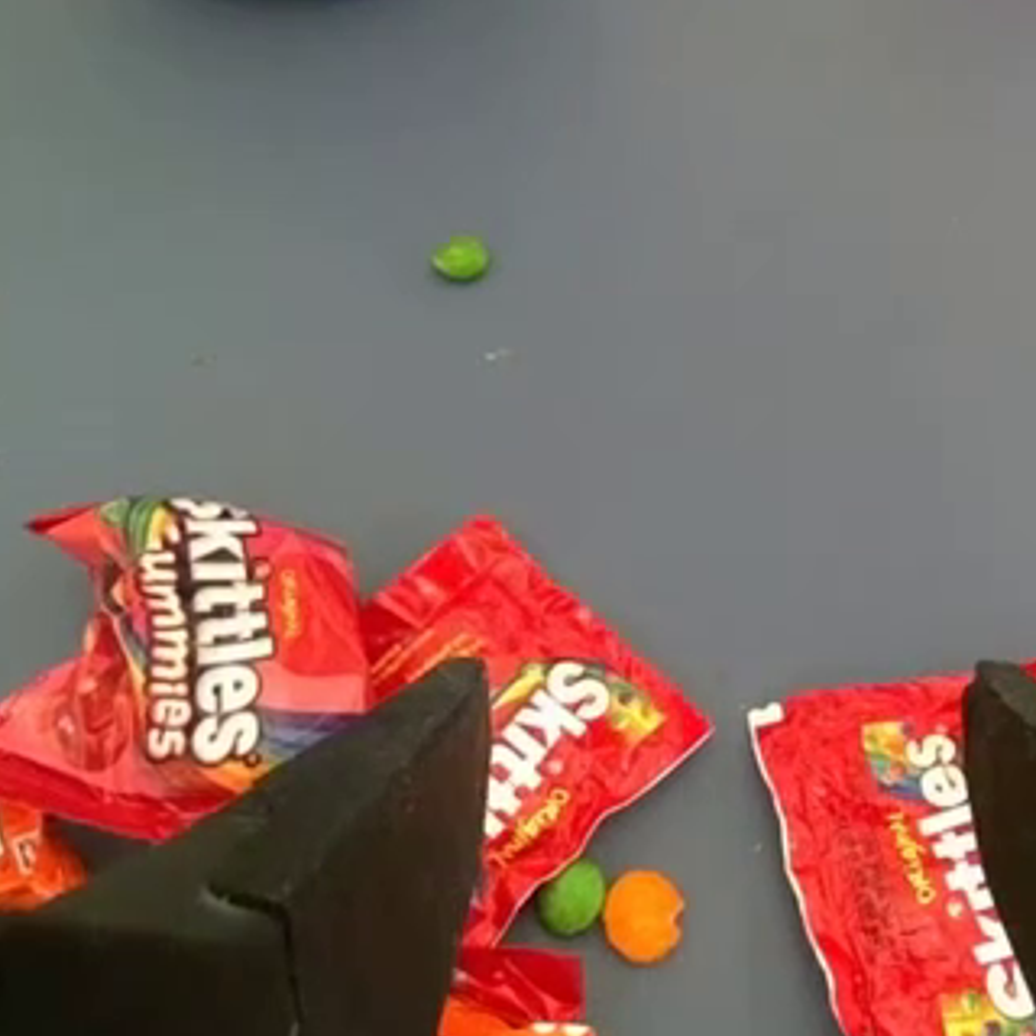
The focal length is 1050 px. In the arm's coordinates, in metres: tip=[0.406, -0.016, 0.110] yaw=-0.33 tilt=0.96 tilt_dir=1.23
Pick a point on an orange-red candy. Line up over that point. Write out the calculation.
Orange-red candy: at (642, 908)
Going straight down, the gripper lands at: (681, 945)
Error right in the image ≈ -0.007 m
Error up in the image ≈ 0.006 m
Image right, in the arm's axes = (cos(yaw), sin(yaw)) = (cos(-0.33), sin(-0.33)) = (0.946, -0.324)
Image up, in the arm's axes = (-sin(yaw), cos(yaw)) = (0.324, 0.946)
Move = error right × image right + error up × image up = -0.007 × (0.946, -0.324) + 0.006 × (0.324, 0.946) = (-0.005, 0.008) m
New position = tip + move = (0.406, -0.016) + (-0.005, 0.008) = (0.401, -0.008) m
Distance to move = √((-0.005)² + 0.008²) = 0.009 m
Lined up already (within 0.02 m)? 0.009 < 0.02, so yes
